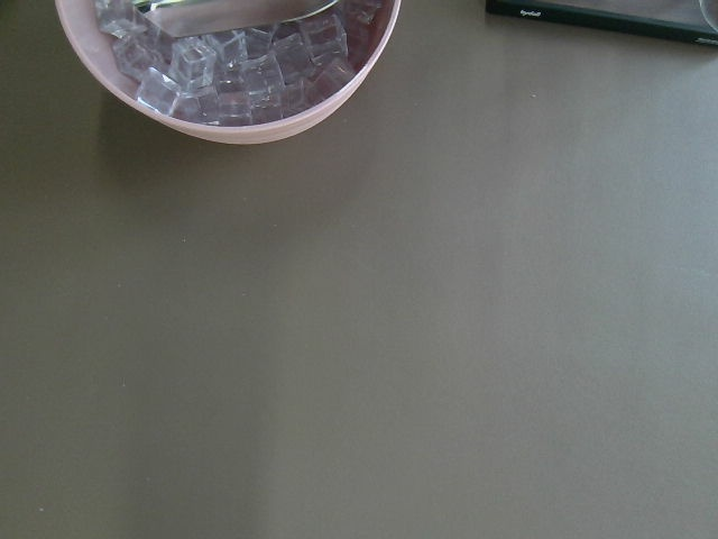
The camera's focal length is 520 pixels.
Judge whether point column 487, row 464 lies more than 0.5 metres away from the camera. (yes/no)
no
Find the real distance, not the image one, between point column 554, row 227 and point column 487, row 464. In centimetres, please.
about 18.1 centimetres
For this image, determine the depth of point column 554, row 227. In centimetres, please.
about 39.3 centimetres
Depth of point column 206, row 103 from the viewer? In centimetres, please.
about 33.0 centimetres
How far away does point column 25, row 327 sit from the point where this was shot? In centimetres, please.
about 35.9 centimetres
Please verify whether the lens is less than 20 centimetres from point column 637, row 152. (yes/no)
no
